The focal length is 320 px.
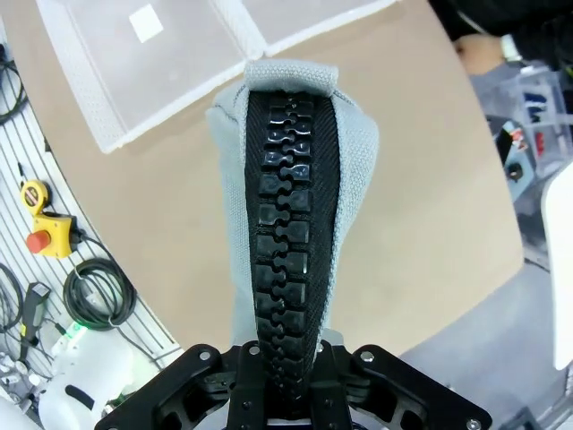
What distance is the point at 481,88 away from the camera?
4.269 ft

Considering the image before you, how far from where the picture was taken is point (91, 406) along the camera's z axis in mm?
409

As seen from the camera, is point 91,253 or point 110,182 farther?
point 91,253

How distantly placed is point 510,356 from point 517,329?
0.236m

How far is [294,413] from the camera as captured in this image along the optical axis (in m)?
0.092

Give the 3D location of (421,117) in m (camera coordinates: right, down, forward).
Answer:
(0.192, -0.147, 0.423)

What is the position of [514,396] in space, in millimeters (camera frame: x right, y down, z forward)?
(1794, 1382, 1845)

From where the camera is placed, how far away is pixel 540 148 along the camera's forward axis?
4.368ft

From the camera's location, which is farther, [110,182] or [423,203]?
[423,203]

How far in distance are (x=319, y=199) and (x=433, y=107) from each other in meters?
0.423

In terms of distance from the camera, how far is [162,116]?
32.7 cm

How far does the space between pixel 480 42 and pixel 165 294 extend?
68.0 cm

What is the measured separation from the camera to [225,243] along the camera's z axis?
1.455ft

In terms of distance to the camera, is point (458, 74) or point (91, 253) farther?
point (91, 253)

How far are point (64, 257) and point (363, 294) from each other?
0.535m

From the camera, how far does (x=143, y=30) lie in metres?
0.360

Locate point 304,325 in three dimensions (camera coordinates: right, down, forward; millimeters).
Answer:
(5, 29, 87)

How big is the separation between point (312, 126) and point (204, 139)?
349 millimetres

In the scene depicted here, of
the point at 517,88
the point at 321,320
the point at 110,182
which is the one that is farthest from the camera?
the point at 517,88

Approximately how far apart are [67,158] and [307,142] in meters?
0.453

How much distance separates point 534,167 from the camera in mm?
952

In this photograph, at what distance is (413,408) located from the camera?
0.084 metres

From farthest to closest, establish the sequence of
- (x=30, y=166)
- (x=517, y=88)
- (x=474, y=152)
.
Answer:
(x=517, y=88) → (x=30, y=166) → (x=474, y=152)
